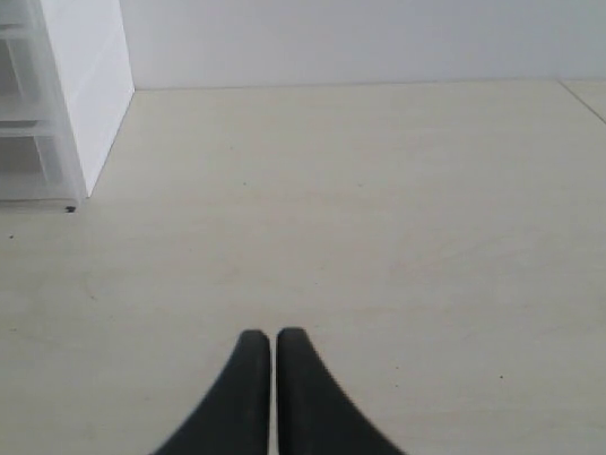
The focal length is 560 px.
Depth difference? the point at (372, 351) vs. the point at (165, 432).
By about 4.8 centimeters.
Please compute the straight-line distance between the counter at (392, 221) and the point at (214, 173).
Estimated: 17.2 centimeters.
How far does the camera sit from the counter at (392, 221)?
The counter at (392, 221) sits about 45.7 centimeters away.
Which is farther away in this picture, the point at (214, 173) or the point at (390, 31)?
The point at (390, 31) is more distant.
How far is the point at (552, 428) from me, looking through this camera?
It's about 30.6 centimeters away.
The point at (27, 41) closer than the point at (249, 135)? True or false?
True
